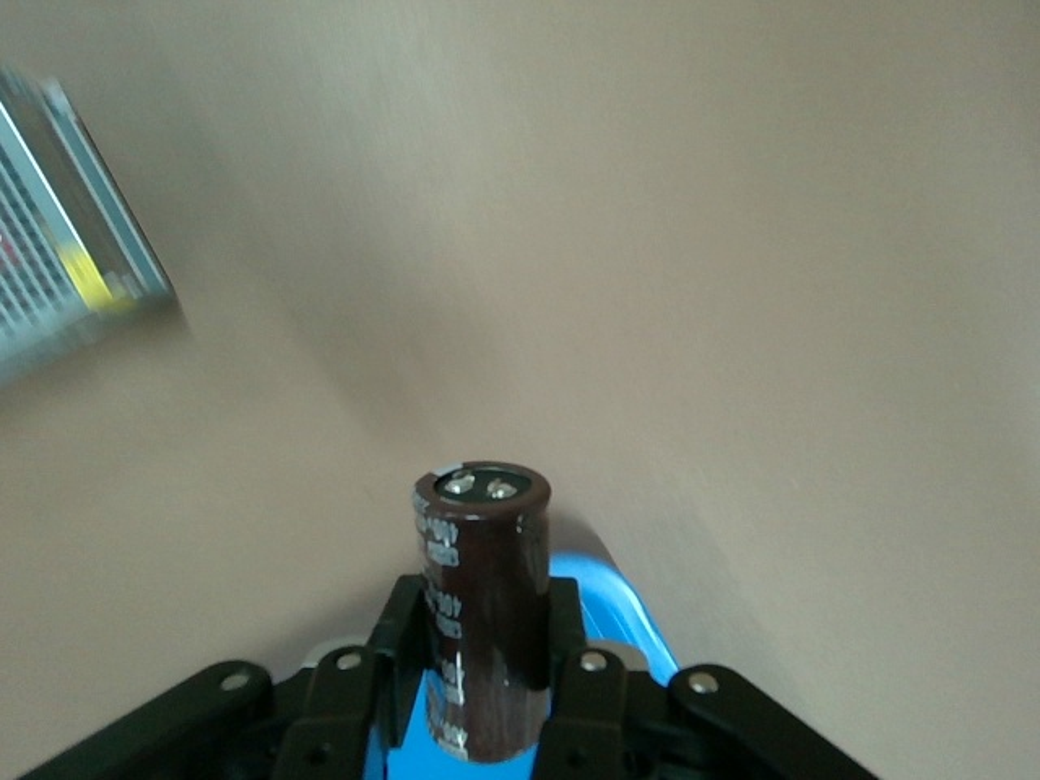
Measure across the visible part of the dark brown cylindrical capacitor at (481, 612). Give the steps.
Physical size ≈ 2.7 cm
Opposite edges: (428, 612), (548, 612)
Size in the image = 548 - 428 = 120 px
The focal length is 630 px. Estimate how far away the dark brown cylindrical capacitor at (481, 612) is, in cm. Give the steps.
Depth = focal length × physical size / size in the image = 630 × 2.7 / 120 = 14.2 cm
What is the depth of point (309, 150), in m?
0.270
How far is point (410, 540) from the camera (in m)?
0.286
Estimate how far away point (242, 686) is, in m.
0.109
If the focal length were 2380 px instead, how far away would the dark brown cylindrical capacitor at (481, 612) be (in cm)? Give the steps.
Depth = focal length × physical size / size in the image = 2380 × 2.7 / 120 = 53.5 cm
